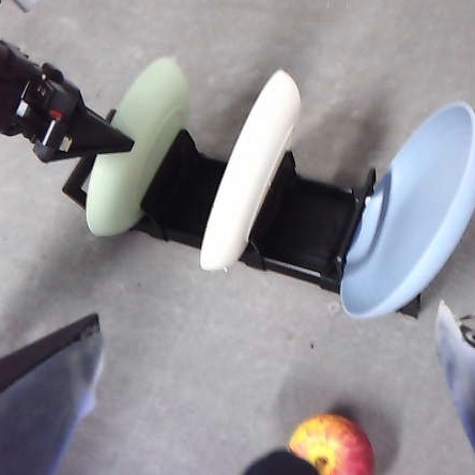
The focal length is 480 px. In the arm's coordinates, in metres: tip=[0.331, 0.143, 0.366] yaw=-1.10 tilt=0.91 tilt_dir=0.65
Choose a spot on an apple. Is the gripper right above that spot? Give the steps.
Apple: pixel (333, 450)
Where the gripper would land: (349, 445)
Offset right in the picture ~ -0.012 m
Offset up in the picture ~ -0.004 m
Picture right, in the arm's axes = (cos(yaw), sin(yaw)) = (cos(-1.10), sin(-1.10)) = (0.454, -0.891)
Picture up, in the arm's axes = (-sin(yaw), cos(yaw)) = (0.891, 0.454)
Move = offset right * picture right + offset up * picture up = -0.012 * (0.454, -0.891) + (-0.004) * (0.891, 0.454) = (-0.009, 0.009) m
Target = tip + move = (0.331, 0.143) + (-0.009, 0.009) = (0.322, 0.152) m
Length of the move = sqrt((-0.009)**2 + 0.009**2) = 0.013 m
Lined up (within 0.02 m)? 0.013 < 0.02, so yes
